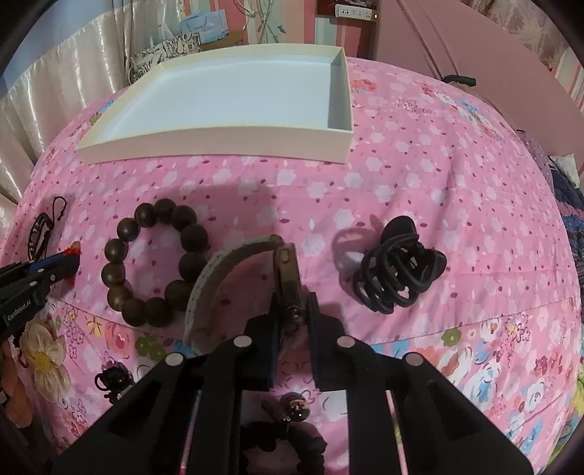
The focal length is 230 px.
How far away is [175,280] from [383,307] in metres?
0.121

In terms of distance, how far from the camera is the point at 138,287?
0.131m

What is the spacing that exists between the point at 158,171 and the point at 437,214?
0.814 ft

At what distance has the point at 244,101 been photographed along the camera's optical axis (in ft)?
0.729

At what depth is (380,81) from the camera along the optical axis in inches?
9.49

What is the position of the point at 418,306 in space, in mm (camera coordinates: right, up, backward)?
(80, -42, -122)

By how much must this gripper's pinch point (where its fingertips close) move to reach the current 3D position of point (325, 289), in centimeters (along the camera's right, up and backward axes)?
(1.9, 0.7, -0.2)

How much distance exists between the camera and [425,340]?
4.42 inches

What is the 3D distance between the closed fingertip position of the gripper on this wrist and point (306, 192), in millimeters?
79

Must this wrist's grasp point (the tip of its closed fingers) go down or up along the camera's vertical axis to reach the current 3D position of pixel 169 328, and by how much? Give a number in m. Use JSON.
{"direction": "down", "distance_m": 0.020}

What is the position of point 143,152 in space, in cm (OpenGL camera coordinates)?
(-15.3, 8.9, -18.2)

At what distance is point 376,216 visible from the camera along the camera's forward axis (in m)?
0.153

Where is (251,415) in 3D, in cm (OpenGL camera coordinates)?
(-2.3, -9.9, -9.7)

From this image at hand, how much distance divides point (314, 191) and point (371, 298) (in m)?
0.089

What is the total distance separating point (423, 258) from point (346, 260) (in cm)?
4.9

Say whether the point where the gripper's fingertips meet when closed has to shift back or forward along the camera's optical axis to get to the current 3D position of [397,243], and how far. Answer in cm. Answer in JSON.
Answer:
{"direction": "back", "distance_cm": 2.4}

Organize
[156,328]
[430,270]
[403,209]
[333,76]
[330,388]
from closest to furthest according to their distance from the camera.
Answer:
1. [330,388]
2. [430,270]
3. [156,328]
4. [403,209]
5. [333,76]

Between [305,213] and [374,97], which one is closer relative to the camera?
[305,213]

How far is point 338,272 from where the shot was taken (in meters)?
0.135

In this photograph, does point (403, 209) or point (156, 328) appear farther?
point (403, 209)

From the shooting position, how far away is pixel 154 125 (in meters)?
0.215

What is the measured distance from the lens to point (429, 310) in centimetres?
12.1

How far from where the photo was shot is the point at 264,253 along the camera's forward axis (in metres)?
0.142

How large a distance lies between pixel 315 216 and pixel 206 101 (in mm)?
213

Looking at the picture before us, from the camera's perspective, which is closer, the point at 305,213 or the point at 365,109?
the point at 305,213

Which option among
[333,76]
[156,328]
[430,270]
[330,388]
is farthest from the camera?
[333,76]

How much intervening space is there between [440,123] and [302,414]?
11.87 inches
